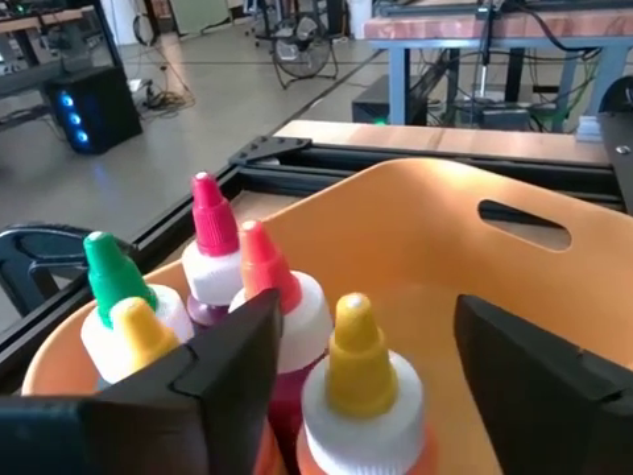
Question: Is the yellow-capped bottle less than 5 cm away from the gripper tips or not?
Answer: Yep

